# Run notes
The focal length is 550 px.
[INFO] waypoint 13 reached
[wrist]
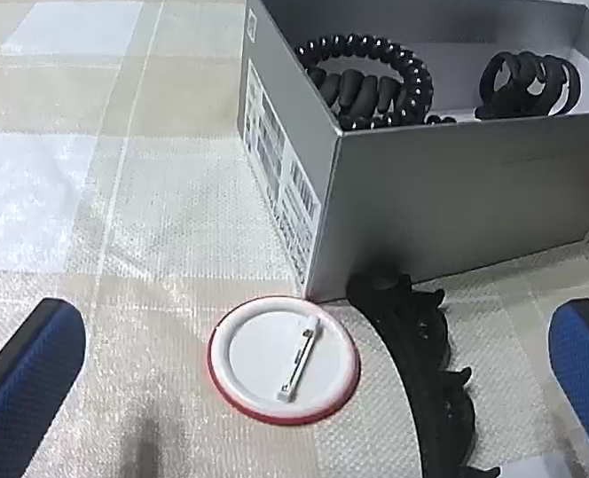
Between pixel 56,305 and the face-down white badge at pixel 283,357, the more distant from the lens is the face-down white badge at pixel 283,357.
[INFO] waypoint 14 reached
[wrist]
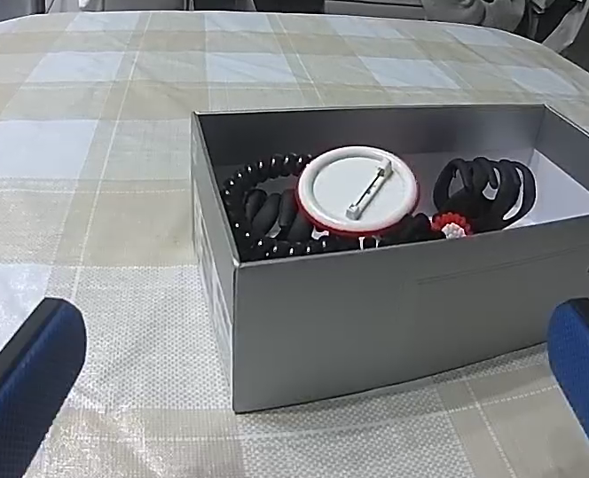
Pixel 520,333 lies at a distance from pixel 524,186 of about 76 mm.
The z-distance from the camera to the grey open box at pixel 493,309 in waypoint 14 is 179 mm.
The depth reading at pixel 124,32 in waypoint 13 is 286 mm.
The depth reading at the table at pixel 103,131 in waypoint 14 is 328 mm.
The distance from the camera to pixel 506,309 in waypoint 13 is 177 mm.
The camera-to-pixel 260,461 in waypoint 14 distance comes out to 161 mm.
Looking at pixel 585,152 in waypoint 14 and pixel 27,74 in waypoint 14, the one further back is pixel 27,74 in waypoint 14.
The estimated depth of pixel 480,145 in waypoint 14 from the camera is 259 mm.
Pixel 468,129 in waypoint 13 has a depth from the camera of 138 mm.
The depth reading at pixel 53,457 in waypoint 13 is 125 mm.
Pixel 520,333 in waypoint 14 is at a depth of 197 mm.
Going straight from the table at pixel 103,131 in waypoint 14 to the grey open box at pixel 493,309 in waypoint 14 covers 258 mm.
